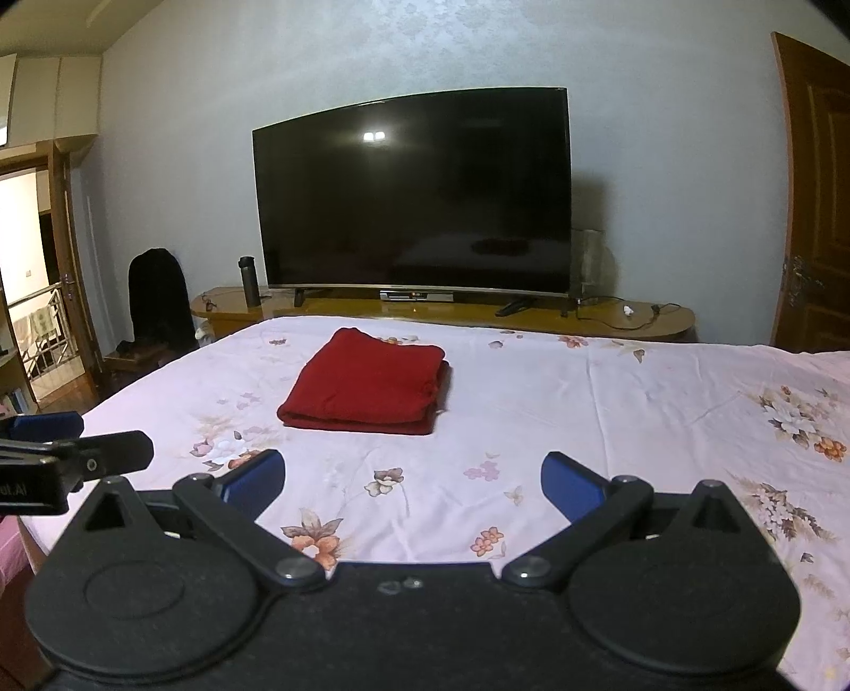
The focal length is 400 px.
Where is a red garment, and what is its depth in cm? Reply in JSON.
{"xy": [361, 382], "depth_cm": 57.7}
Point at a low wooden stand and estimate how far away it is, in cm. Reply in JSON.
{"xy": [222, 305], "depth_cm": 159.6}
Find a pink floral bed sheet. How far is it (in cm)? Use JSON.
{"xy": [691, 411], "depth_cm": 50.8}
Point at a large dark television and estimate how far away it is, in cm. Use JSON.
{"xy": [444, 188], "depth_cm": 118.4}
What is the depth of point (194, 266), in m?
1.974
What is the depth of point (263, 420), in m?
0.537
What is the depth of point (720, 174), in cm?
103.3
